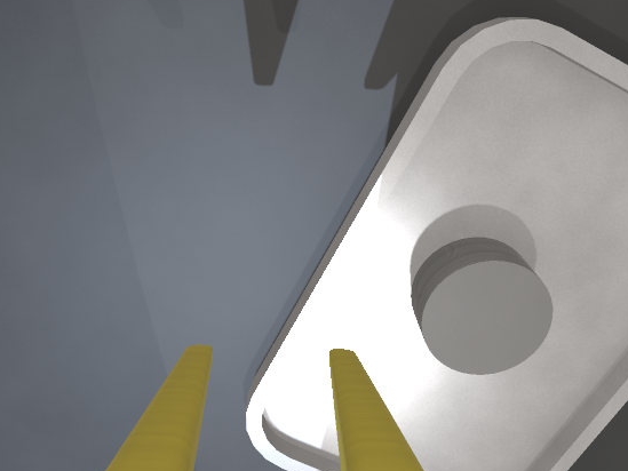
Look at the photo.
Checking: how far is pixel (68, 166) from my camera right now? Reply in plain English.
Looks like 25.4 cm.
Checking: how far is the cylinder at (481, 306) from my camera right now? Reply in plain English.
Looks like 25.3 cm.
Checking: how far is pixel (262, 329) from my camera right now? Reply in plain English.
Looks like 28.4 cm.
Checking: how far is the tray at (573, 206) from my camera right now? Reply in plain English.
Looks like 26.5 cm.
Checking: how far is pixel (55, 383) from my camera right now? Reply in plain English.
Looks like 29.1 cm.
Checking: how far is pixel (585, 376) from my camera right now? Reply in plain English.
Looks like 29.6 cm.
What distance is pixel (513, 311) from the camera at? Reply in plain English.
The depth is 25.5 cm.
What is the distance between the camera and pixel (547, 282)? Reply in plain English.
27.7 cm from the camera.
